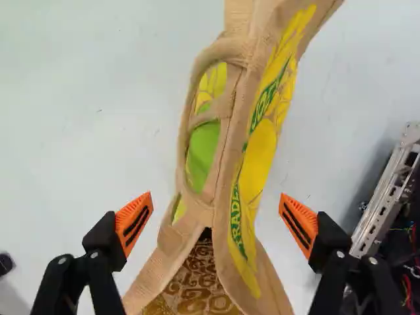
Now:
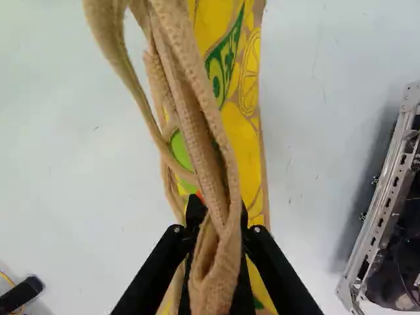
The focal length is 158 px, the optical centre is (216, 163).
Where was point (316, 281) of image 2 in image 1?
[293, 294]
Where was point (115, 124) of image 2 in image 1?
[120, 110]
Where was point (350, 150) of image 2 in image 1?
[345, 174]
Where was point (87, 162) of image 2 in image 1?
[83, 143]
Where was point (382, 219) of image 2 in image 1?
[364, 244]
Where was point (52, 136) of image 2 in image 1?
[49, 110]
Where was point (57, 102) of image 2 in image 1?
[61, 76]
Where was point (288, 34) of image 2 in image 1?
[306, 53]
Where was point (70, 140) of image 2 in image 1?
[69, 118]
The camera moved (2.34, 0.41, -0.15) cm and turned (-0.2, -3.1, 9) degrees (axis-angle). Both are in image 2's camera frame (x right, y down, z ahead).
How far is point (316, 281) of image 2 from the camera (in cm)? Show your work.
In image 1: (293, 294)
Lens distortion: small
Corrected for the turn = (293, 294) rotated by (0.2, 3.1, -9) degrees = (324, 283)
Parallax in x = 324 - 316 = 8 px, too small to triangulate
Depth by eye ≈ 48.1 cm
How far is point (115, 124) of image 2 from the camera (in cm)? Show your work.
In image 1: (120, 110)
Lens distortion: small
Corrected for the turn = (120, 110) rotated by (0.2, 3.1, -9) degrees = (124, 126)
Parallax in x = 124 - 115 = 9 px, too small to triangulate
Depth by eye ≈ 41.4 cm
